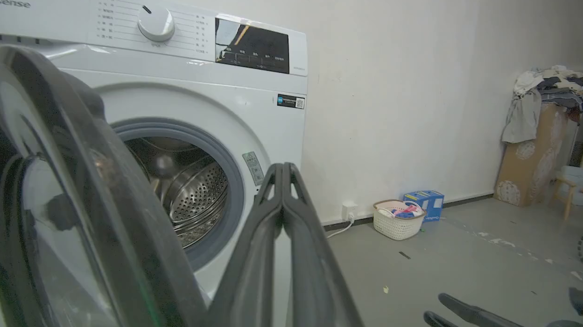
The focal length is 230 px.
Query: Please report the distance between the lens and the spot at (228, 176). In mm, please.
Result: 475
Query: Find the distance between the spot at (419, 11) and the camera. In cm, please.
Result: 121
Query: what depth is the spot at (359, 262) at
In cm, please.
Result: 111
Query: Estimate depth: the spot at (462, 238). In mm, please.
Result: 1377
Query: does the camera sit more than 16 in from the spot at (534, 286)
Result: Yes
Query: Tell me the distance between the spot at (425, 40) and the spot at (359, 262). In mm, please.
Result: 1289
